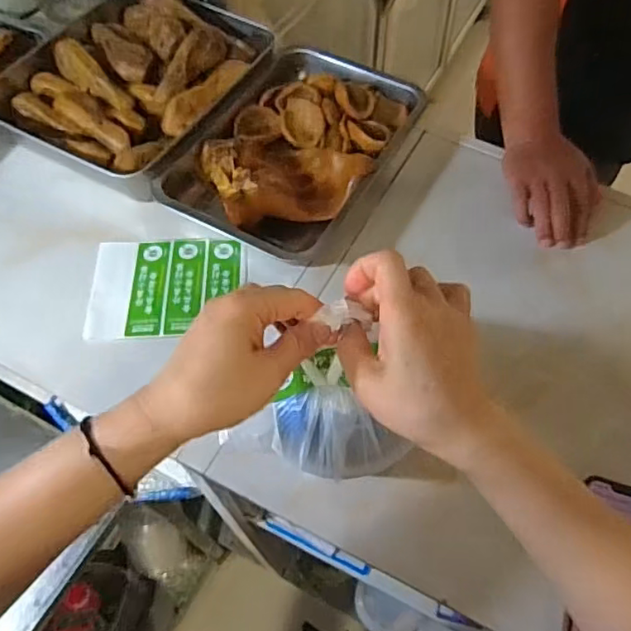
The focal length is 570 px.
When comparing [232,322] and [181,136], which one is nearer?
[232,322]

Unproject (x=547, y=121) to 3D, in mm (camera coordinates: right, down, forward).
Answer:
(259, -214, 621)

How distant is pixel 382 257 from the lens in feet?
1.118

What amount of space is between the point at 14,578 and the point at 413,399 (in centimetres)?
23.2

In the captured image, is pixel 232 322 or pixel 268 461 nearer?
pixel 232 322

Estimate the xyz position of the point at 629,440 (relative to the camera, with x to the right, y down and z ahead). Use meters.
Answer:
(0.301, 0.119, 0.522)

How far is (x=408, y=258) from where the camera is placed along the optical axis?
2.056ft

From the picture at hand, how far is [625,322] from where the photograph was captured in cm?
57.5

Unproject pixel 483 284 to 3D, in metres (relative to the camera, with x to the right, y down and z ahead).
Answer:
(0.183, -0.034, 0.606)

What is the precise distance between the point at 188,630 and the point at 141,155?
3.415 ft

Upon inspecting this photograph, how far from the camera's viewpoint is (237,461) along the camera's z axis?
516mm

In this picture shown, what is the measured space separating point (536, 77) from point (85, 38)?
0.557 m

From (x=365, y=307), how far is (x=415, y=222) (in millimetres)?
294

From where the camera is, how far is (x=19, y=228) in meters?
0.669

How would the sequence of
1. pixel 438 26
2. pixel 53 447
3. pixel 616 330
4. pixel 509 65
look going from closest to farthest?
pixel 53 447, pixel 616 330, pixel 509 65, pixel 438 26

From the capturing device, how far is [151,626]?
117.8 cm

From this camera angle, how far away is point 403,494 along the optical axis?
1.591ft

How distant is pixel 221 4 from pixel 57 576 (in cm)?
74.4

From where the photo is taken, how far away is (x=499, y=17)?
2.163ft

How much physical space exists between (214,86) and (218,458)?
0.436 meters

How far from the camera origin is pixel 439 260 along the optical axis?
2.019 ft

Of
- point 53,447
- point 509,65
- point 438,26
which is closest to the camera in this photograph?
point 53,447

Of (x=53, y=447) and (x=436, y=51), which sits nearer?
(x=53, y=447)
